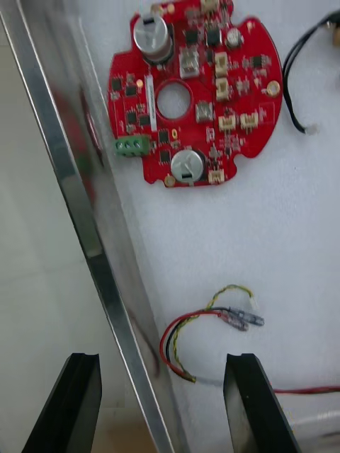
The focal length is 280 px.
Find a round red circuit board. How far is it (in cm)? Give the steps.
Position in the image: (195, 92)
Edge pixels: (108, 93), (282, 93)
Size in the image = 282 - 108 = 174 px
Real size ≈ 9.1 cm
Distance from the camera = focal length × real size / size in the image = 280 × 9.1 / 174 = 14.6 cm
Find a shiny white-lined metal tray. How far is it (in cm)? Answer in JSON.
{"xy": [71, 177], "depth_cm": 13.8}
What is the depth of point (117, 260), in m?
0.155
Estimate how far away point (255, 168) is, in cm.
16.0
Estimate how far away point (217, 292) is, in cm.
17.8
